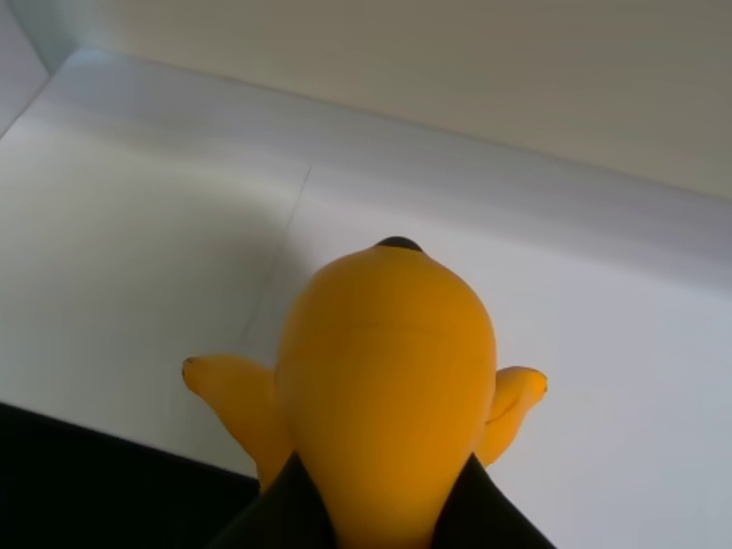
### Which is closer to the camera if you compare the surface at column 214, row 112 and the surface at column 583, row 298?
surface at column 583, row 298

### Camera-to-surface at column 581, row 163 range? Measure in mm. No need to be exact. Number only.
273

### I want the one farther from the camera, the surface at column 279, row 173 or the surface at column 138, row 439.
surface at column 279, row 173

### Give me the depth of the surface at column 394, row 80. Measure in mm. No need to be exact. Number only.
257

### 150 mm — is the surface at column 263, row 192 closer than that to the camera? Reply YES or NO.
NO

